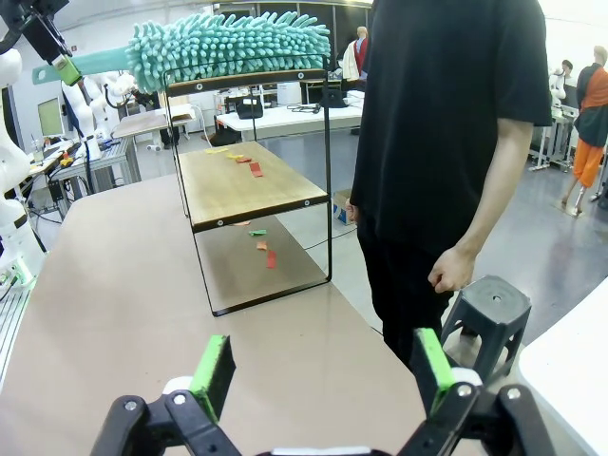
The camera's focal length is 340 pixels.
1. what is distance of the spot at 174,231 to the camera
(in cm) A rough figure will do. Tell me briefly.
About 77 centimetres.
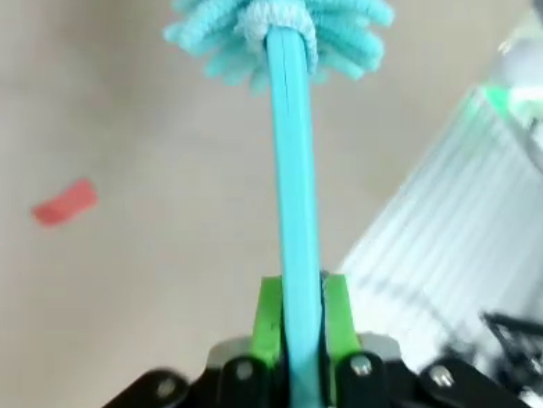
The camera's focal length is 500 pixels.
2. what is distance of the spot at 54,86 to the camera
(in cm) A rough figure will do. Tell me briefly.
About 36 centimetres.
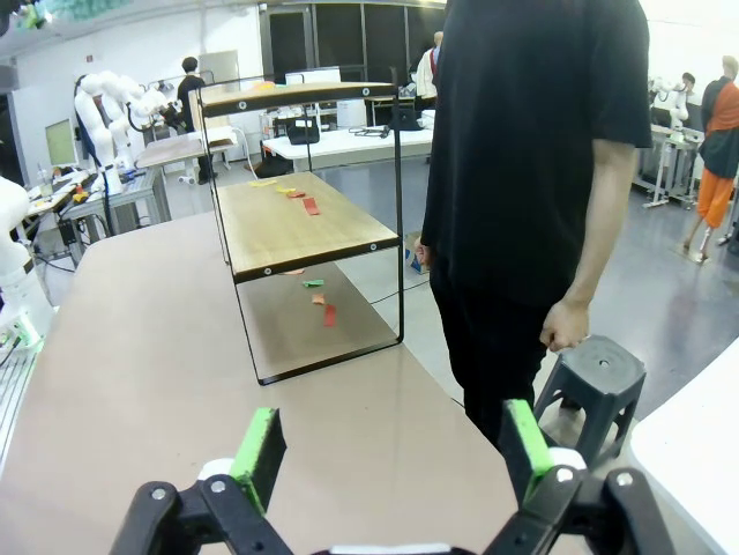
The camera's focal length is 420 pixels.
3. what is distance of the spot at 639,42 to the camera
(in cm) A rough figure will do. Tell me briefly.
About 38 centimetres.
